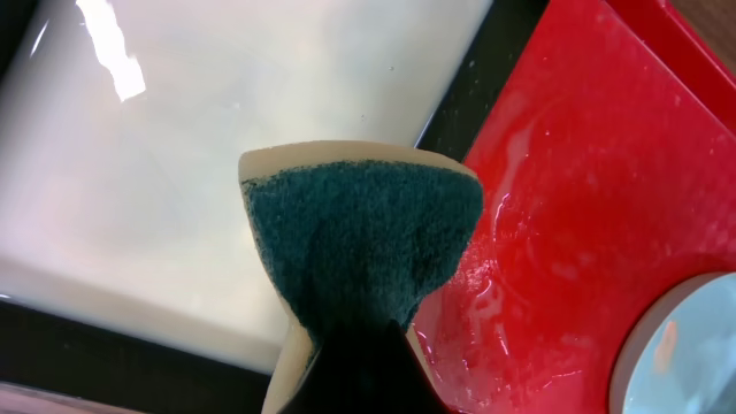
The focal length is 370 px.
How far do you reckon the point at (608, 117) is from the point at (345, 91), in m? approx. 0.18 m
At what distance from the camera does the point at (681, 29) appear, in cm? approx. 23 cm
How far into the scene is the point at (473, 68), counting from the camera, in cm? approx. 20 cm
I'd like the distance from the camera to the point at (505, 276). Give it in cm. approx. 25 cm
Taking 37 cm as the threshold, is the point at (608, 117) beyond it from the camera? no
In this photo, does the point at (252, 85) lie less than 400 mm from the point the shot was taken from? yes
